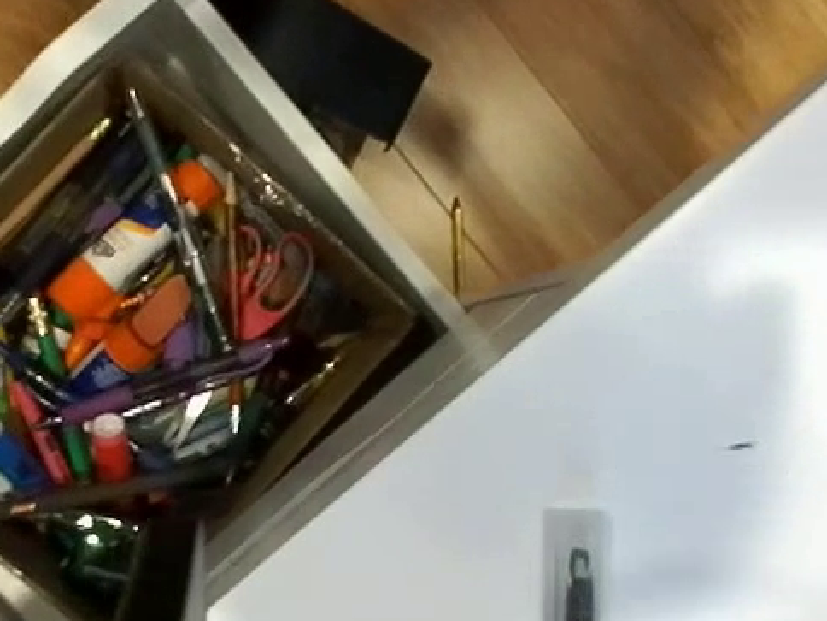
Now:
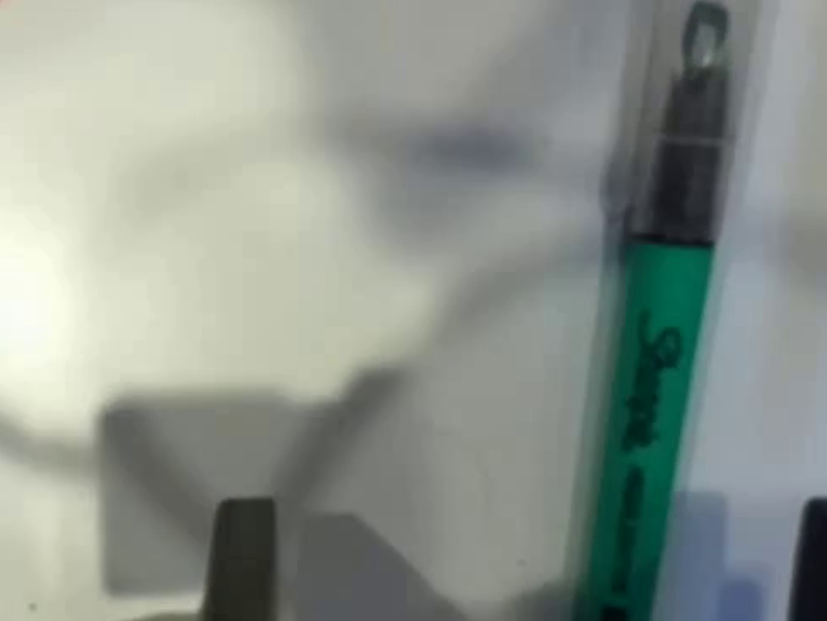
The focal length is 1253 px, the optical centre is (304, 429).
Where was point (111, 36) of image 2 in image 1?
[305, 586]
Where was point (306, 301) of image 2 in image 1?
out of view
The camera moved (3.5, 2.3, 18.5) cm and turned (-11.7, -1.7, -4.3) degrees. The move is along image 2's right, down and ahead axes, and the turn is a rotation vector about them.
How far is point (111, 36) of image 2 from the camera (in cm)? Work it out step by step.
Same point in image 1: (305, 586)
Lens distortion: small
With the camera's turn undone = (305, 586) rotated by (11.7, 1.7, 4.3) degrees = (340, 330)
Parallax in y = 330 - 36 = 294 px
Pixels from centre = 330 - 429 = -99 px
Depth = (focal length · move down - pixels from centre · move ahead) / parallax = (1253 · 2.3 - (-99) · 18.5) / 294 = (2881.9 - (-1831.5)) / 294 = 4713.4 / 294 = 16.0 cm
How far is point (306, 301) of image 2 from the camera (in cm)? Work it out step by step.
Same point in image 1: out of view, so can't triangulate
Depth by eye ≈ 17.1 cm
